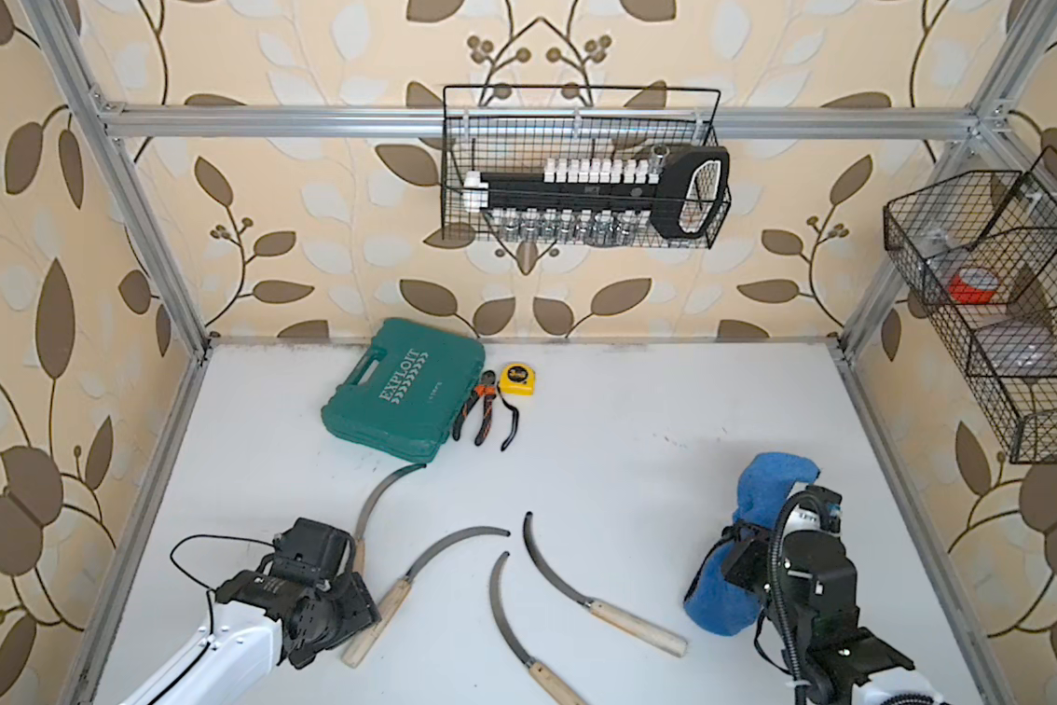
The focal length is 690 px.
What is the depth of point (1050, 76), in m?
0.843
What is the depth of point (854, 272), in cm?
115.5
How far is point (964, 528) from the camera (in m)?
0.989
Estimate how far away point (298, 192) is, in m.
1.044
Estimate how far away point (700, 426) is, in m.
1.112
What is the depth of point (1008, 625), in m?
0.900
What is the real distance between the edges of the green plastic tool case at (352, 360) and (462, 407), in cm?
21.4
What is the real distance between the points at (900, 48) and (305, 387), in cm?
98.9
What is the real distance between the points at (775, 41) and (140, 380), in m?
1.029
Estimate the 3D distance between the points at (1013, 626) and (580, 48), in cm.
93.8
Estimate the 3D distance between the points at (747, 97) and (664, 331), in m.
0.432
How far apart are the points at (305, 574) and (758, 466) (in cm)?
55.5
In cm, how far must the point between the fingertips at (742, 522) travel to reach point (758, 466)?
7.6
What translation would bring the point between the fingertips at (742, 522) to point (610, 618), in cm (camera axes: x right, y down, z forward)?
-16.3, 13.1, 2.8
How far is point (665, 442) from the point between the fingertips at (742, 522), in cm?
24.3
